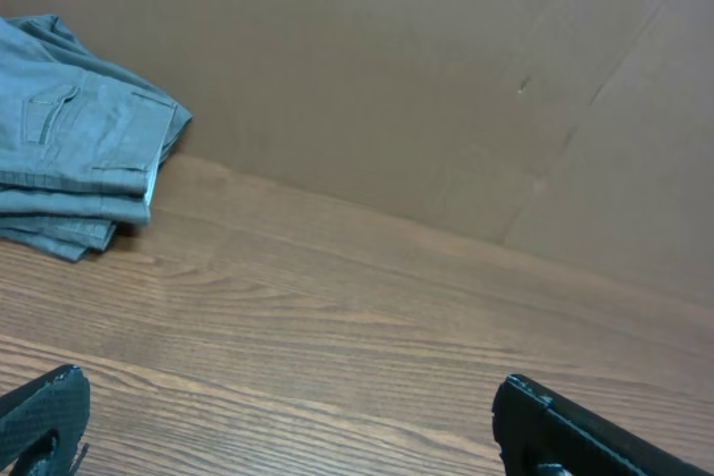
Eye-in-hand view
**Question:** How far are the gripper fingertips from the light-blue garment near (24, 134)? I need it in mm. Answer in JSON.
**Answer:** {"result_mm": 378}

